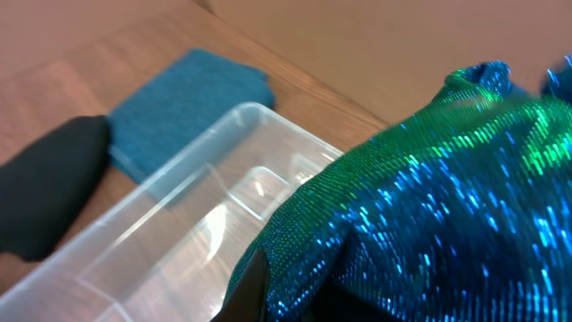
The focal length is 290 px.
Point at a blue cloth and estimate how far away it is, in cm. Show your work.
Location: (177, 105)
Opposite edges: (110, 149), (250, 67)
Size in the image = √((250 − 110)² + (149 − 67)²) = 162 px
Physical size ≈ 28.4 cm
Distance from the camera = focal length × physical size / size in the image = 290 × 28.4 / 162 = 50.8 cm
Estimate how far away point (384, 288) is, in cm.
7.0
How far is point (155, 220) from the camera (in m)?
0.371
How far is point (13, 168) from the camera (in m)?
0.446
